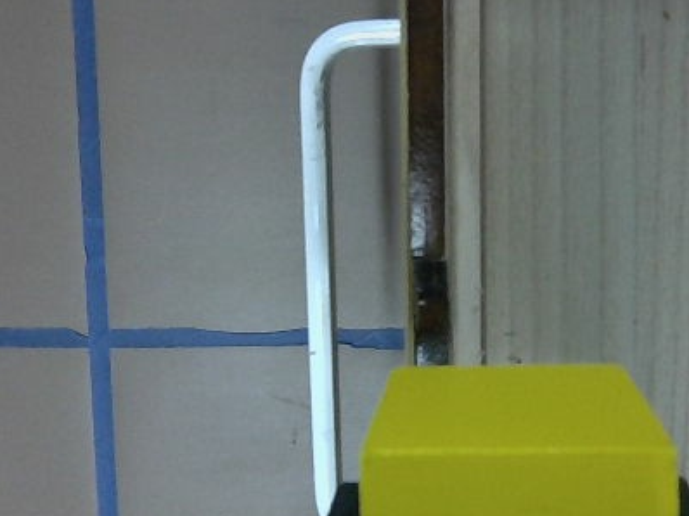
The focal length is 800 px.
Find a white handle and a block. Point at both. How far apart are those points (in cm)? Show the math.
White handle: pixel (381, 32), depth ≈ 24.3 cm
Block: pixel (520, 499), depth ≈ 13.2 cm
Difference in the image plane ≈ 11.0 cm
Depth difference = 24.3 - 13.2 = 11.1 cm
Distance = √(difference in the image plane² + depth difference²) = √(11.0² + 11.1²) = 15.6 cm
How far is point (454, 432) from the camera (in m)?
0.14
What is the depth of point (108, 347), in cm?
40.1
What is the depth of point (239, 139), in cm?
39.0
